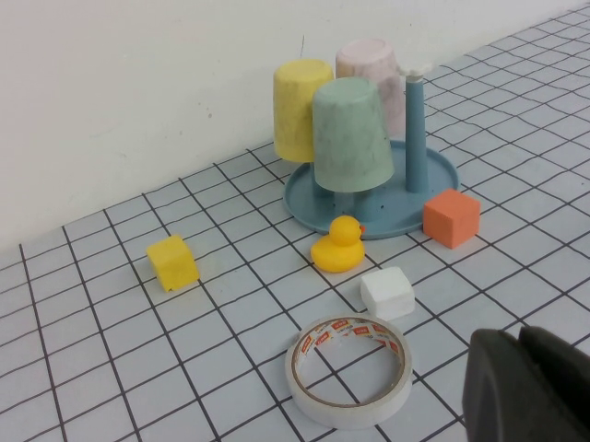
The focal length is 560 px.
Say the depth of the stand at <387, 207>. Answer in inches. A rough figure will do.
23 inches
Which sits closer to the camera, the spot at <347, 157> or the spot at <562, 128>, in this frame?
the spot at <347, 157>
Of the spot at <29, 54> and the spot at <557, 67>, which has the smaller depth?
the spot at <29, 54>
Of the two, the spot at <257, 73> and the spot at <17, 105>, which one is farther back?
the spot at <257, 73>
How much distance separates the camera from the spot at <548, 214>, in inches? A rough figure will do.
21 inches
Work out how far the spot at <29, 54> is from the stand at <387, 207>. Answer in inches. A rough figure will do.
15 inches
